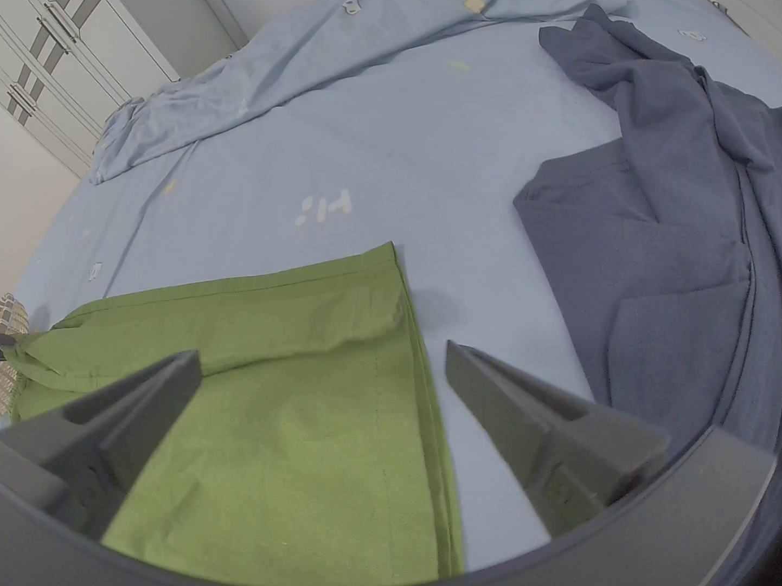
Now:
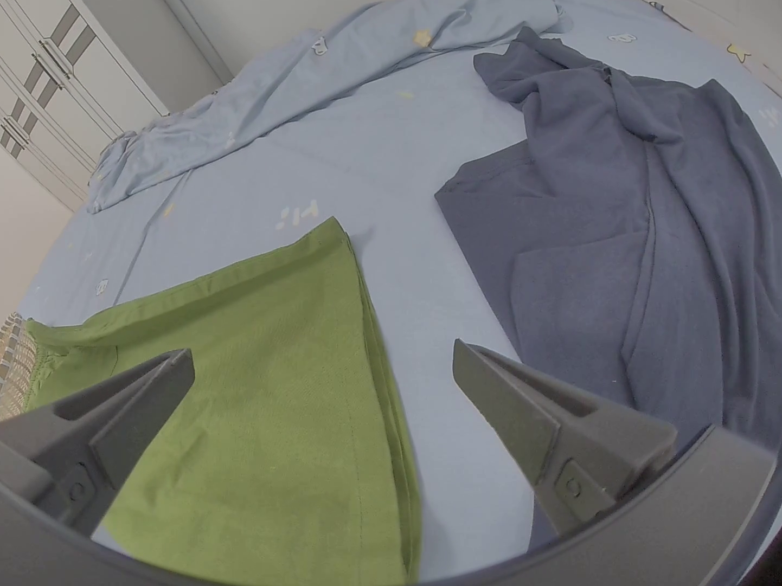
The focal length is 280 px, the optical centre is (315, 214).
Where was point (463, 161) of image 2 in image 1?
[543, 157]
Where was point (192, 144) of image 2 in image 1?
[199, 112]
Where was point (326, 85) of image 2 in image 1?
[359, 49]
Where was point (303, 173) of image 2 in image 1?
[331, 153]
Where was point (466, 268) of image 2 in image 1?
[554, 309]
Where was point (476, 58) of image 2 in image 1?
[543, 32]
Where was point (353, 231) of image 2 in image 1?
[401, 240]
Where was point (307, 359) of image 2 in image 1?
[335, 418]
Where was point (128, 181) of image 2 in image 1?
[130, 151]
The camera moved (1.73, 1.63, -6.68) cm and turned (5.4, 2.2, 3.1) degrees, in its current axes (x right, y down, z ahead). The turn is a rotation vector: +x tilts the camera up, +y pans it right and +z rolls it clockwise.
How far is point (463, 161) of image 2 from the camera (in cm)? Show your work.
Same point in image 1: (543, 157)
Lens distortion: too large to triangulate
Depth ≈ 24.3 cm
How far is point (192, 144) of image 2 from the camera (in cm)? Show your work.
Same point in image 1: (199, 112)
Lens distortion: too large to triangulate
Depth ≈ 57.4 cm
